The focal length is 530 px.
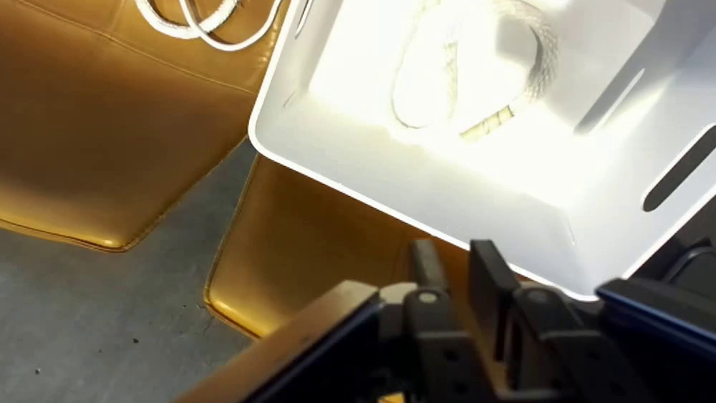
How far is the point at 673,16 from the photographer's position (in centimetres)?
52.0

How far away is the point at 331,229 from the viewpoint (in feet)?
1.887

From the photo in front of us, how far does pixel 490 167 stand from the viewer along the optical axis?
24.67 inches

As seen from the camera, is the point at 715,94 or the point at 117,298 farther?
the point at 117,298

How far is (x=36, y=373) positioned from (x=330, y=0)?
17.29 inches

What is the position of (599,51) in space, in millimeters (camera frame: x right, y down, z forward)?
(249, -155, 544)

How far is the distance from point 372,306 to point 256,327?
0.363 meters

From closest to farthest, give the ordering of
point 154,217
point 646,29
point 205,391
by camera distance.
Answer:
point 205,391 < point 154,217 < point 646,29

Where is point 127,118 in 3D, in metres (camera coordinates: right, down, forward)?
(-0.239, -0.086, 0.553)

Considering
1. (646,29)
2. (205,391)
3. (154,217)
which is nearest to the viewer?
(205,391)

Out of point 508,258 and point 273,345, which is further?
point 508,258

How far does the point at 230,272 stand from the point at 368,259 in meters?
0.156

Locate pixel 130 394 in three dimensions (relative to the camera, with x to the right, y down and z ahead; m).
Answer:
(-0.211, 0.179, 0.484)

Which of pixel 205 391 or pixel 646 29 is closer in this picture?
pixel 205 391

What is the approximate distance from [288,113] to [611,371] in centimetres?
49.9

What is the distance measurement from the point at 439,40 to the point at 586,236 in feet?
0.893

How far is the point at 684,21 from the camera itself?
1.703ft

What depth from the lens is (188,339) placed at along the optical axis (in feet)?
1.833

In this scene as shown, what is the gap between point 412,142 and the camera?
0.623 meters

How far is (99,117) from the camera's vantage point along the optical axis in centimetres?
54.4

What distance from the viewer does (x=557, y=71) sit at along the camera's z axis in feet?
1.832

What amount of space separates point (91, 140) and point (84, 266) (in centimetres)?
15.3

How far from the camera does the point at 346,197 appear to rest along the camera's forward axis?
0.619 m
